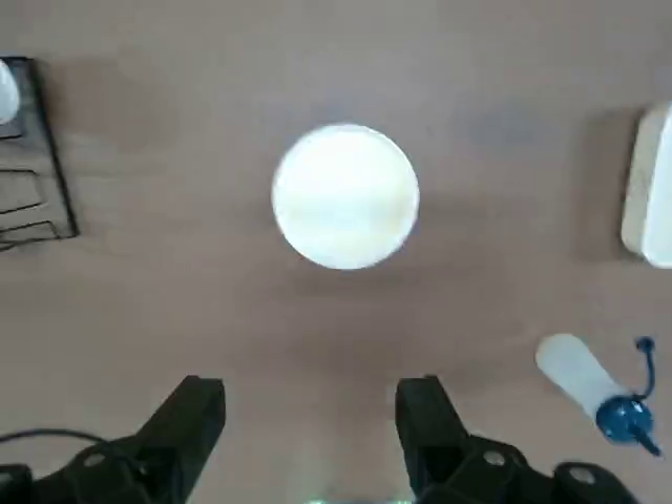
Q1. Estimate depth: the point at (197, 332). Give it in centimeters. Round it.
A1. 60

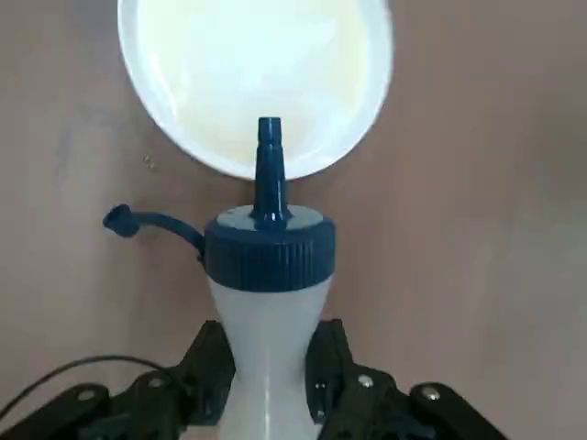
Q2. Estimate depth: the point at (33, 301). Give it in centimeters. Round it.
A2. 23

